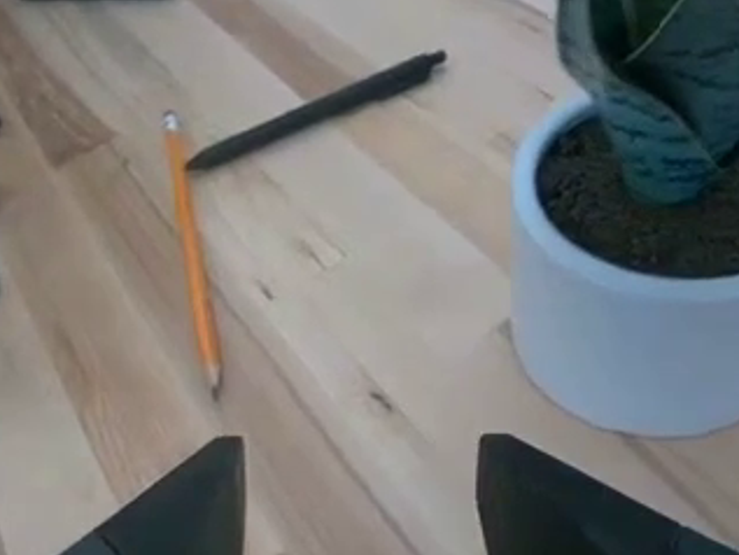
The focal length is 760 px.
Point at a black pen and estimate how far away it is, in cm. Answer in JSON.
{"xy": [409, 73], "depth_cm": 39.1}
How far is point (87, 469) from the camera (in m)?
0.295
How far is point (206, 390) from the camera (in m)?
0.305
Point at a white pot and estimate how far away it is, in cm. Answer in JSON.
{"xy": [663, 353], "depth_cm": 21.5}
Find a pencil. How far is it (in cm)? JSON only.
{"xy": [206, 334], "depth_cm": 31.6}
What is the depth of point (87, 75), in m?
0.471
